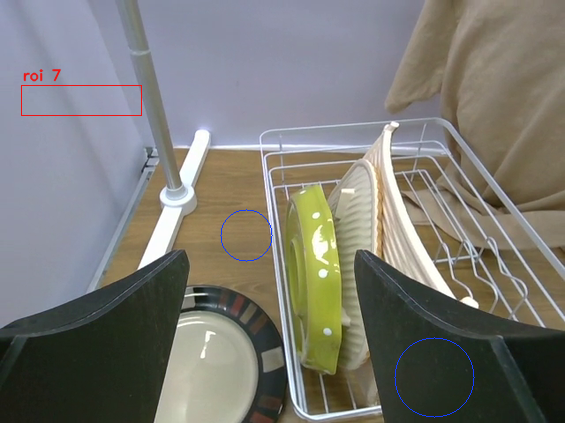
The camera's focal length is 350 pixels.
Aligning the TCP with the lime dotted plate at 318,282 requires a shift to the right.
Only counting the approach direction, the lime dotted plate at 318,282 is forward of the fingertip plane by 2.1 inches.
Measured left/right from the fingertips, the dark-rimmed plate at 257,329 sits 1.1 inches left.
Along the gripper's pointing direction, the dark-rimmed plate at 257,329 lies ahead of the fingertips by 3.2 inches.
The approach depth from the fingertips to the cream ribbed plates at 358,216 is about 4.6 inches.
